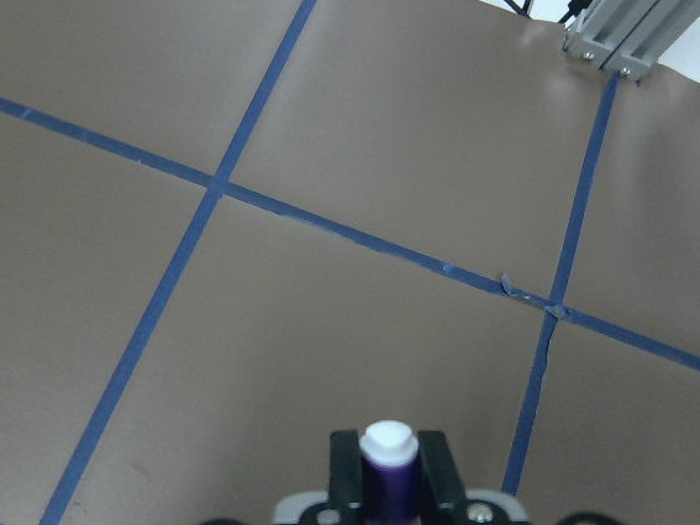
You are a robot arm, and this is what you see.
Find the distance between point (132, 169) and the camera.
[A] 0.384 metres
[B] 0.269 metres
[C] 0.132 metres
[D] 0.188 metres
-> [A]
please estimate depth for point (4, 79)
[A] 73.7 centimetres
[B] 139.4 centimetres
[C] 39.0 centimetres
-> [C]
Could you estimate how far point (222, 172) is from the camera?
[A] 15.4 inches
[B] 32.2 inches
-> [A]
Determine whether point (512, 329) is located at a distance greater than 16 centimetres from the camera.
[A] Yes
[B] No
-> [A]
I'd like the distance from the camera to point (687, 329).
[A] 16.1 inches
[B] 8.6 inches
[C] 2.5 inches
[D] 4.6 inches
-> [A]
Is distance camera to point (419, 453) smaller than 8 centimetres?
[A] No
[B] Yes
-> [A]
